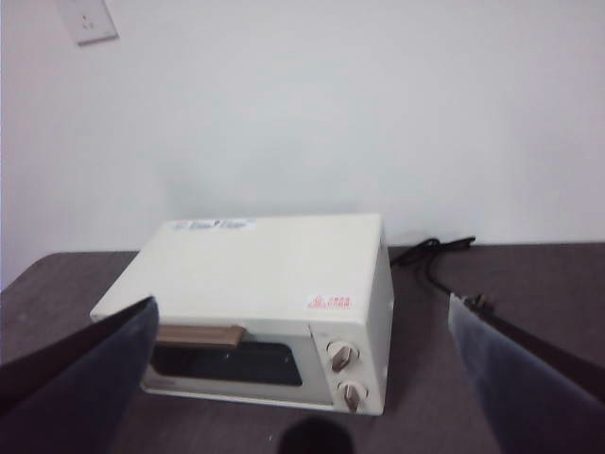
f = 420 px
Operator: Quick one: fingertip distance to the oven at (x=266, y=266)? Measure in inches. Tell me briefly.
Robot: Straight-line range from the fingertips to the oven: 16.9 inches.
